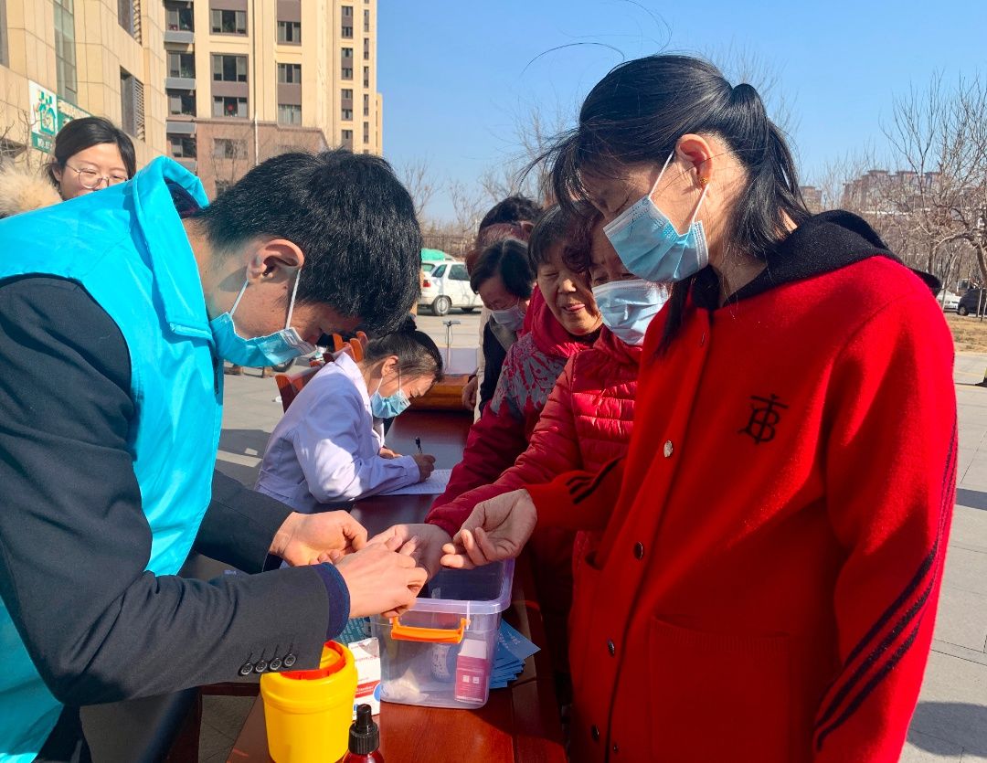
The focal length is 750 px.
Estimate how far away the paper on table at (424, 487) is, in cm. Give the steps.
Endpoints: (395, 495), (450, 469)
True size: about 22.8 cm
Size in the image = sqrt((450 - 395)^2 + (495 - 469)^2) = 61 px
Depth = focal length * true size / size in the image = 750 * 22.8 / 61 = 280.3 cm
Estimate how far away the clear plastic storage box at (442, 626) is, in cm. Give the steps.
Endpoints: (442, 569), (442, 707)
True size: about 24.3 cm
Size in the image = 707 - 569 = 138 px
Depth = focal length * true size / size in the image = 750 * 24.3 / 138 = 132.1 cm
